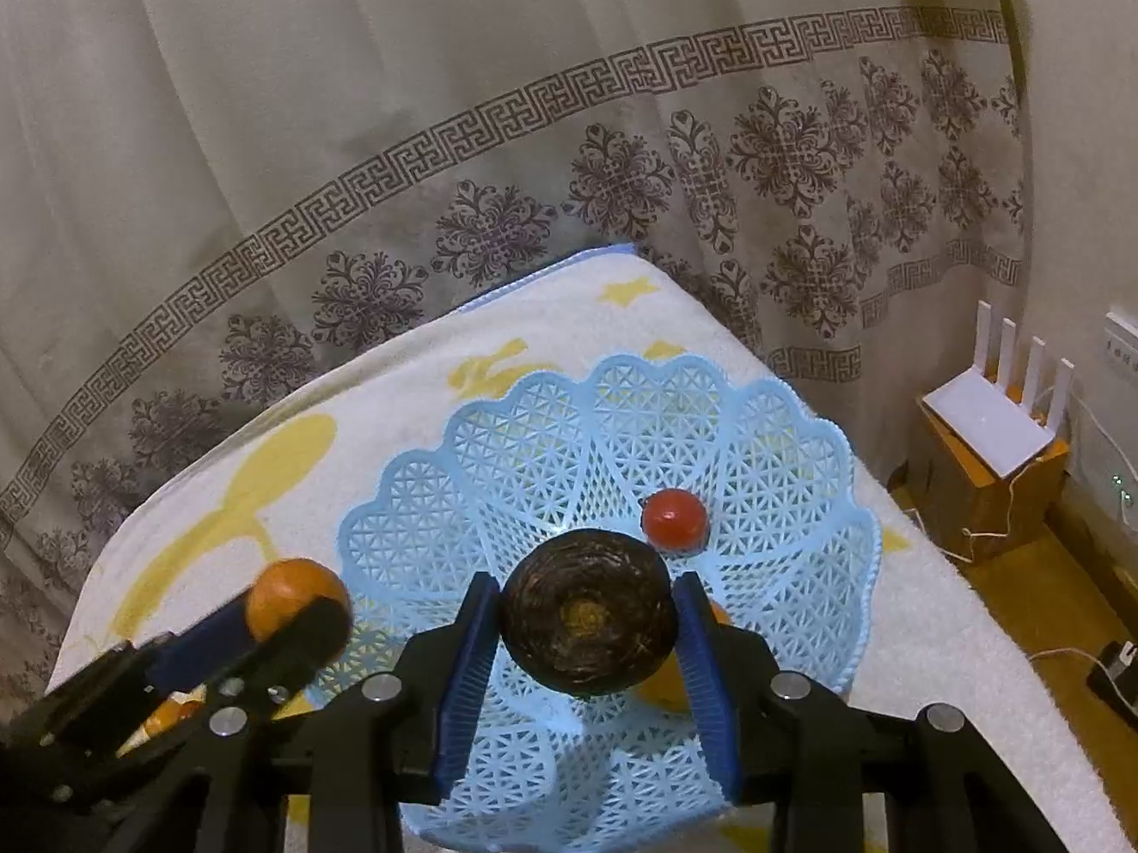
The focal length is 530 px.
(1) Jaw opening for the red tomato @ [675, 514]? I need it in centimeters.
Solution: 2.7
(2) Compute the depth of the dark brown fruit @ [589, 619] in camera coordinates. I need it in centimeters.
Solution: 11.0
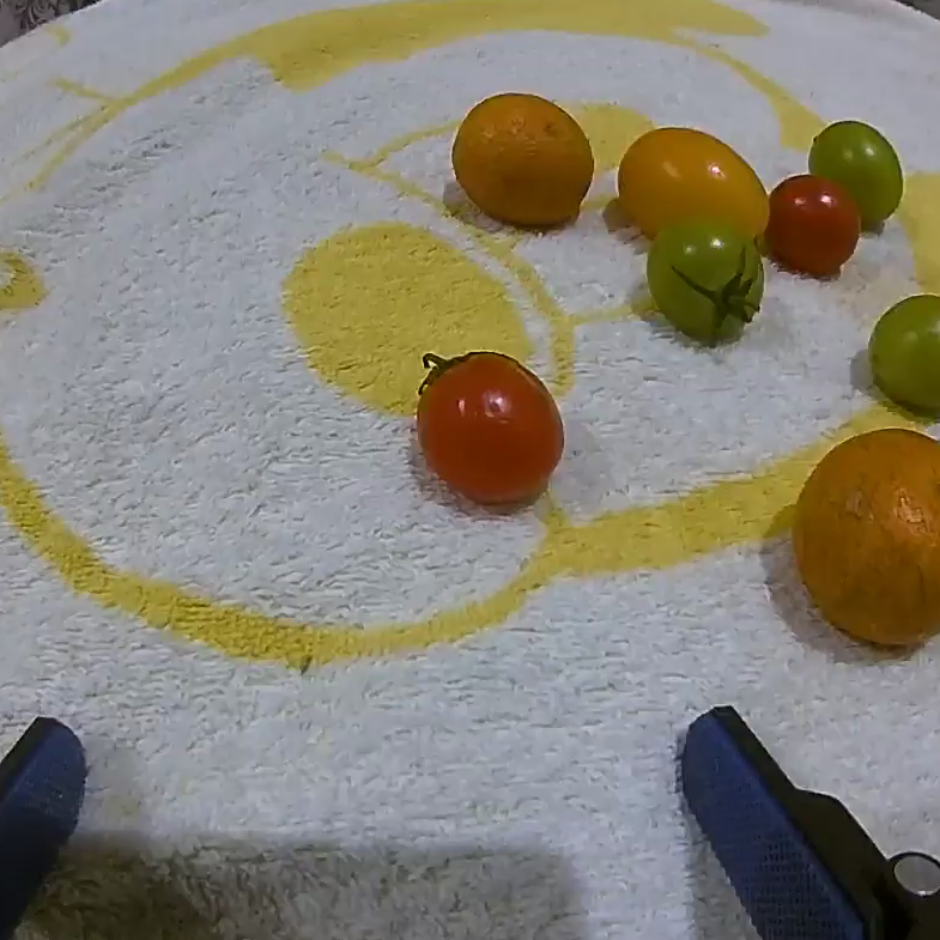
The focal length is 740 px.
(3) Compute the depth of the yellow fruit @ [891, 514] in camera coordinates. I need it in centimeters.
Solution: 9.8
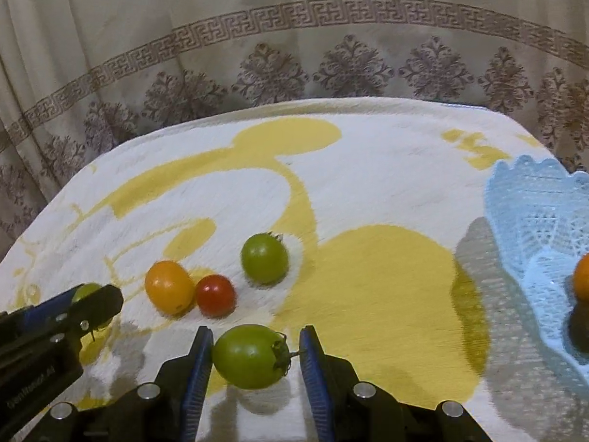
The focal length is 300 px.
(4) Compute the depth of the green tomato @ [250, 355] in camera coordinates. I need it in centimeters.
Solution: 10.9
